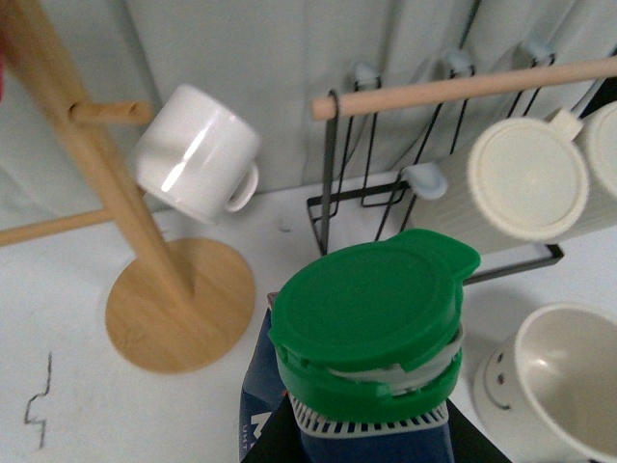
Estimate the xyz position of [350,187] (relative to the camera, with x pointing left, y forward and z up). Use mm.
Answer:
(-43, 405, 52)

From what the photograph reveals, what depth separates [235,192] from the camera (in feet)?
0.944

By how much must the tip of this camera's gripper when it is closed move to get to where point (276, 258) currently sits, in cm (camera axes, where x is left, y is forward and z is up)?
(4.1, 26.7, 0.1)

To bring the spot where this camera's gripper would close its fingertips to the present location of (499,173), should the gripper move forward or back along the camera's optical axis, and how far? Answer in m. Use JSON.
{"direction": "forward", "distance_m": 0.118}

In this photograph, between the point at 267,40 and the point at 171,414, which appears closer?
the point at 267,40

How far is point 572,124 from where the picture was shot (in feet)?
0.783

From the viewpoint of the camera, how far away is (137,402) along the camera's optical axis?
0.964ft

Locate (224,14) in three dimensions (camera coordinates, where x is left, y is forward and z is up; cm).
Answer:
(5.0, 22.3, 13.0)

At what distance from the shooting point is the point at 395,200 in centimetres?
40.2

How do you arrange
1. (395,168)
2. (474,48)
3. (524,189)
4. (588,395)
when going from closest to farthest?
(524,189)
(588,395)
(474,48)
(395,168)

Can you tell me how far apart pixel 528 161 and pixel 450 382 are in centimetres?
20.4

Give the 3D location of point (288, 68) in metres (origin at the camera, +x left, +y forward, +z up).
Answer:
(0.015, 0.271, 0.119)

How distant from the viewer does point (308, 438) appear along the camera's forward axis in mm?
59

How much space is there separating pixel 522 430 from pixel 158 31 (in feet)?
1.072

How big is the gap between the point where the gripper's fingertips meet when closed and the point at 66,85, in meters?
0.146

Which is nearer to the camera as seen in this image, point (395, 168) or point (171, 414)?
point (171, 414)

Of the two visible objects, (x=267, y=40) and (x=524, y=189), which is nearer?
(x=524, y=189)

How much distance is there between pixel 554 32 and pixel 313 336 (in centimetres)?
35.6

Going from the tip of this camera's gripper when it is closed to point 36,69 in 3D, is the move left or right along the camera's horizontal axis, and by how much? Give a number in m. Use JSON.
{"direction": "left", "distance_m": 0.111}

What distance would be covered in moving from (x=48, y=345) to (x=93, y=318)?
0.127ft

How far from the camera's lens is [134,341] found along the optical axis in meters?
0.307

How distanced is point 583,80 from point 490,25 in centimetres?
7.9

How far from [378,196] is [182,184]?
0.238 m

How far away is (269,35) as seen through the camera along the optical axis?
243 mm

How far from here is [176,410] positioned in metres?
0.291

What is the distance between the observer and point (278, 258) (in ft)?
1.211

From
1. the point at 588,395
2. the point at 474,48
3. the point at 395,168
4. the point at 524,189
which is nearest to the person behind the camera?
the point at 524,189
